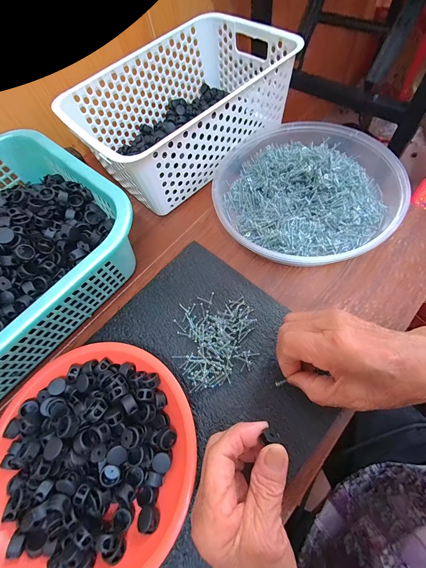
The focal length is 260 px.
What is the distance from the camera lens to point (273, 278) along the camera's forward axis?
1.054 feet

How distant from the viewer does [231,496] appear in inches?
6.79

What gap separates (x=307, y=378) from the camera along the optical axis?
0.213 m

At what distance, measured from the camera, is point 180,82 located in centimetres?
45.0

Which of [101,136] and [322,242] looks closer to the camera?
[322,242]

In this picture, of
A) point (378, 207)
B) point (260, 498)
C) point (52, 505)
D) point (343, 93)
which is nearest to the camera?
point (260, 498)

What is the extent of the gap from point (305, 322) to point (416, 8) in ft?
1.742

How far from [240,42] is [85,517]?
2.047ft

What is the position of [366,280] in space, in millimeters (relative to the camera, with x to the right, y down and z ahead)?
(184, -4, 308)

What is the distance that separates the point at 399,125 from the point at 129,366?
1.964ft

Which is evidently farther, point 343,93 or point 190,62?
point 343,93

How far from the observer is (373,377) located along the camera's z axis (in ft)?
0.575

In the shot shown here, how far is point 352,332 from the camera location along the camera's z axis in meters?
0.185

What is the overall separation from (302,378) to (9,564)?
0.909 feet

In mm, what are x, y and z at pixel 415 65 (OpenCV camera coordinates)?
(317, -342, 402)

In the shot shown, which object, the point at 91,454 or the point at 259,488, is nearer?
the point at 259,488

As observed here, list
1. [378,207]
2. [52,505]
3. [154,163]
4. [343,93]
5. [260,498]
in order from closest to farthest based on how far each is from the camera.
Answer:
[260,498] < [52,505] < [154,163] < [378,207] < [343,93]

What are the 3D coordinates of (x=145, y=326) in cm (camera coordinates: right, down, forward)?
(-8.0, 5.1, 30.3)

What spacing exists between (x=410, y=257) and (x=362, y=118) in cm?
34.6

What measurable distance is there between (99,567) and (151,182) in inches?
14.55

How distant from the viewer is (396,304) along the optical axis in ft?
0.954

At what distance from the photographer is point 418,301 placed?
29.0 centimetres

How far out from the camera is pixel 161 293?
320 mm
